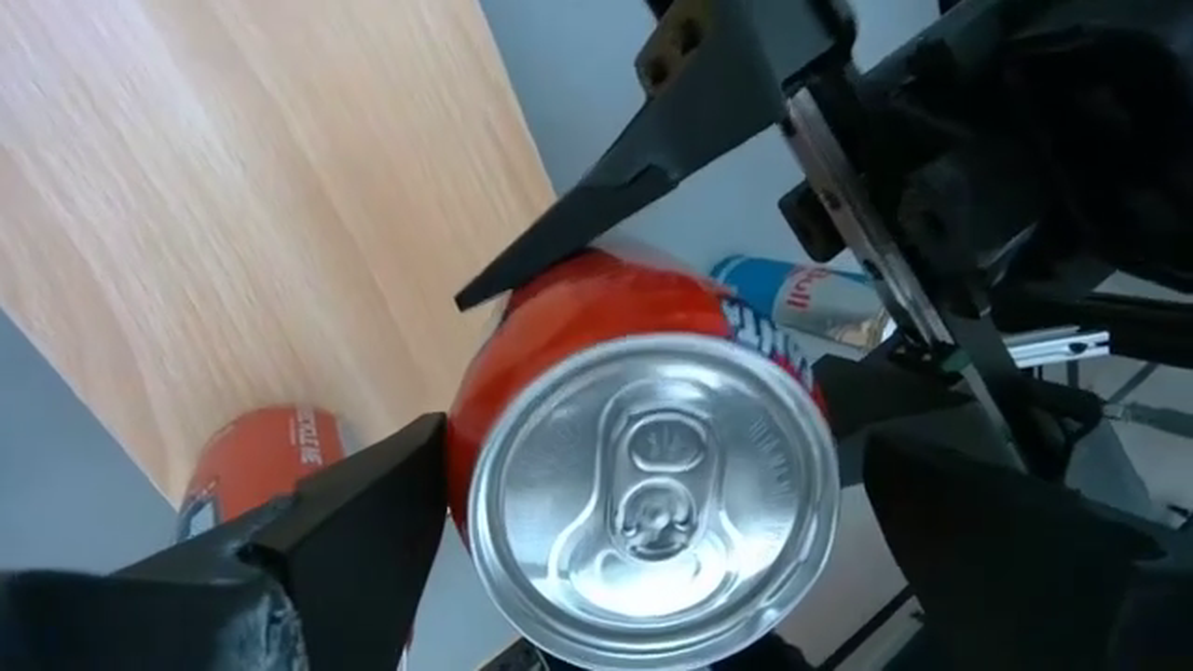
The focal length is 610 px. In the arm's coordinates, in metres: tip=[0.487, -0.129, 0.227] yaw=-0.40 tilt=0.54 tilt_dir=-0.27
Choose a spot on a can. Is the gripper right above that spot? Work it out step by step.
Can: pixel (644, 487)
Spot straight below the gripper: (657, 446)
Error right in the image ≈ -0.014 m
Error up in the image ≈ 0.004 m
Image right, in the arm's axes = (cos(yaw), sin(yaw)) = (cos(-0.40), sin(-0.40)) = (0.921, -0.389)
Image up, in the arm's axes = (-sin(yaw), cos(yaw)) = (0.389, 0.921)
Move = error right · image right + error up · image up = -0.014 · (0.921, -0.389) + 0.004 · (0.389, 0.921) = (-0.011, 0.009) m
New position = tip + move = (0.487, -0.129) + (-0.011, 0.009) = (0.476, -0.120) m
Distance to move = √((-0.011)² + 0.009²) = 0.014 m
Lined up (within 0.02 m)? 0.014 < 0.02, so yes
